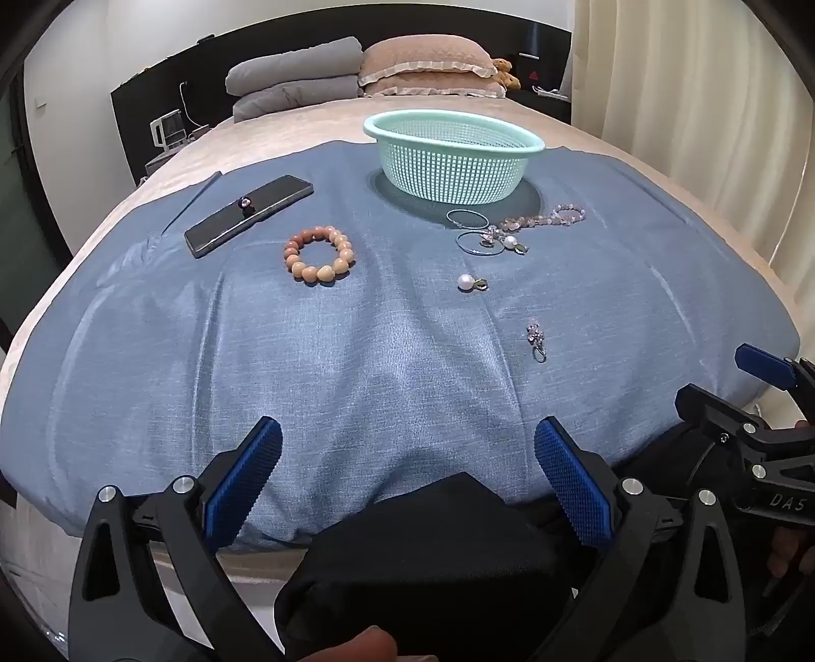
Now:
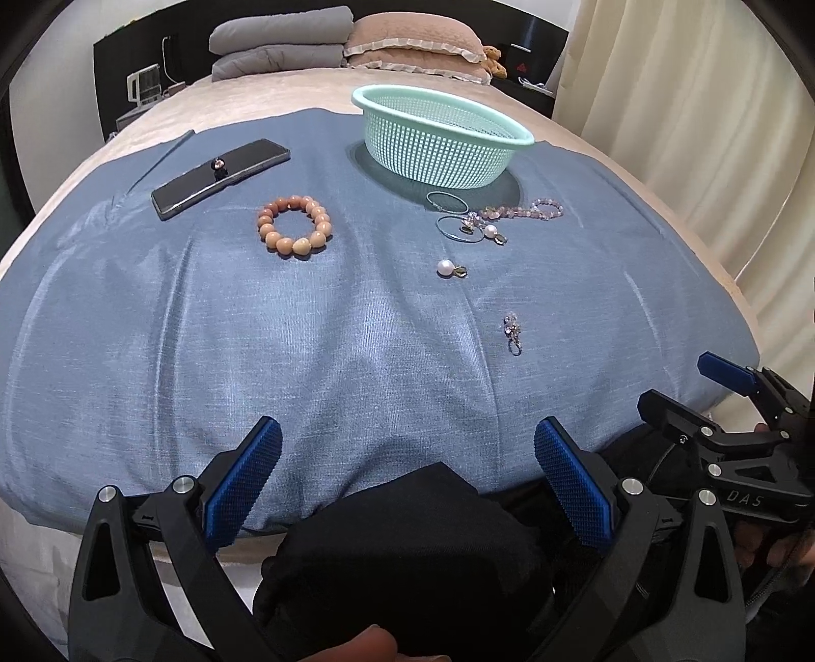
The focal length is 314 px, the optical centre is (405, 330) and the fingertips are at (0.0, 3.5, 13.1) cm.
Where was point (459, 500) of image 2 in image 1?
[477, 508]
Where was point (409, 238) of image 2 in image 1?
[429, 257]
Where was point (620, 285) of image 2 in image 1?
[648, 282]
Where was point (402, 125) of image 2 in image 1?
[416, 148]
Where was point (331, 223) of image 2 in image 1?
[353, 249]
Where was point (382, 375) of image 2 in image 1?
[404, 389]
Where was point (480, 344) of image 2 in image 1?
[502, 354]
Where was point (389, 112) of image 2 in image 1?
[401, 138]
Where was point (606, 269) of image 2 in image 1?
[632, 266]
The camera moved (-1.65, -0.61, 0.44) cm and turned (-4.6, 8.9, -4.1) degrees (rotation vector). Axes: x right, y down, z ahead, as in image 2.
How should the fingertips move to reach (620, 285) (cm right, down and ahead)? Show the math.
Match in image 1: (648, 282)
Lens distortion: too large to triangulate
Estimated depth ≈ 25.6 cm
Right of the camera ≈ 21.3 cm
Down from the camera ≈ -4.5 cm
From the fingertips = (right, down, depth) − fingertips = (21.3, -4.5, 25.6) − (0.0, 3.5, 13.1) = (21.3, -8.0, 12.5) cm
Is that point where the fingertips would close? no
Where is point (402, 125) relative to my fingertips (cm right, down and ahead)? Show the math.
Match in image 1: (416, 148)
Lens distortion: too large to triangulate
Estimated depth ≈ 23.1 cm
Right of the camera ≈ -0.3 cm
Down from the camera ≈ -17.9 cm
From the fingertips = (right, down, depth) − fingertips = (-0.3, -17.9, 23.1) − (0.0, 3.5, 13.1) = (-0.3, -21.4, 10.0) cm
Is that point where the fingertips would close? no
